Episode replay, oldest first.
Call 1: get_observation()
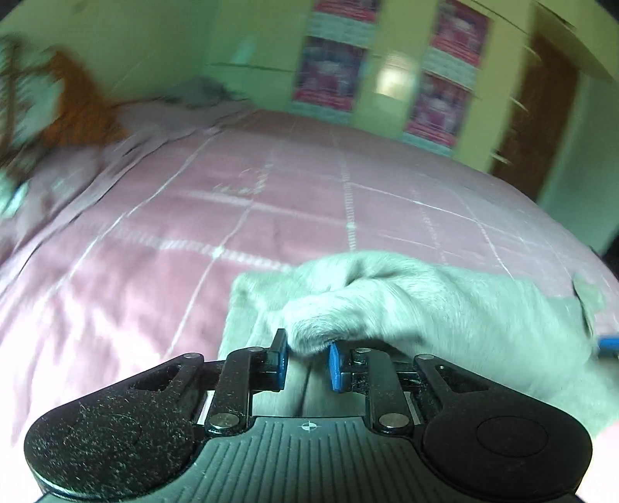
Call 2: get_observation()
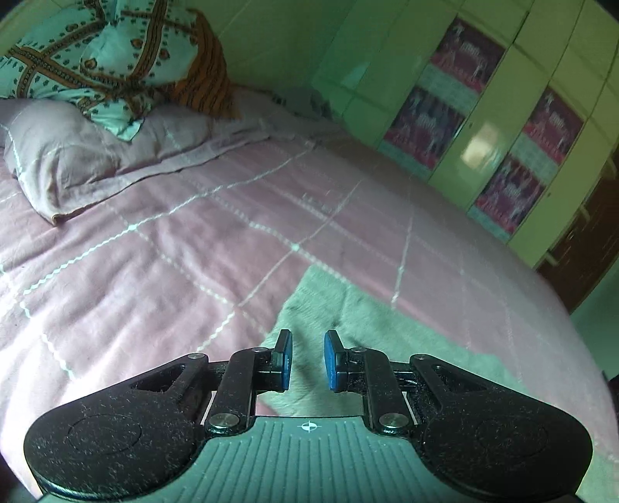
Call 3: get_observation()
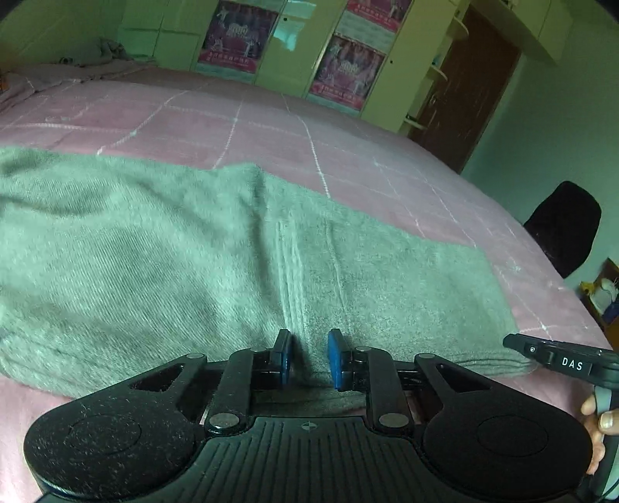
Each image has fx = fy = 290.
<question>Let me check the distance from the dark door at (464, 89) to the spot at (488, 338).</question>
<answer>2.948m or so.</answer>
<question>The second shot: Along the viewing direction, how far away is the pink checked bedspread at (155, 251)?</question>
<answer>About 0.253m from the camera.</answer>
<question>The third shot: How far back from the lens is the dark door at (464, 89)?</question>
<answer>The camera is 2.120m from the dark door at (464, 89).</answer>
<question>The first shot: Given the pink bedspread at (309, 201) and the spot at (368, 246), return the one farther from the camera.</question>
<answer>The pink bedspread at (309, 201) is further.</answer>
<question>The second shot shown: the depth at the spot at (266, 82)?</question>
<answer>The depth is 1.105m.</answer>
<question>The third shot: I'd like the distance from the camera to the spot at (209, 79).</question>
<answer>Roughly 0.859m.</answer>
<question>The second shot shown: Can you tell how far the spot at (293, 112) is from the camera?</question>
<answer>The spot at (293, 112) sits about 0.963m away.</answer>
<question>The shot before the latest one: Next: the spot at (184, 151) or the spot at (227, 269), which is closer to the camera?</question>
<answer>Pretty sure it's the spot at (227, 269).</answer>
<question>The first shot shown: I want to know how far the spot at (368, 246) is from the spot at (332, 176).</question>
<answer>It comes to 0.221m.</answer>
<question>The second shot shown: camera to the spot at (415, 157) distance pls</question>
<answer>Close to 1.703m.</answer>
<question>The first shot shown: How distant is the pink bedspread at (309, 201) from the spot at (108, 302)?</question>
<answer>Best guess: 0.329m.</answer>
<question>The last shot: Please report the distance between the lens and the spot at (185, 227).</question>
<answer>It's about 0.198m away.</answer>
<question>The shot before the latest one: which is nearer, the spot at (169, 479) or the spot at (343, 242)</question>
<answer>I'd say the spot at (169, 479).</answer>
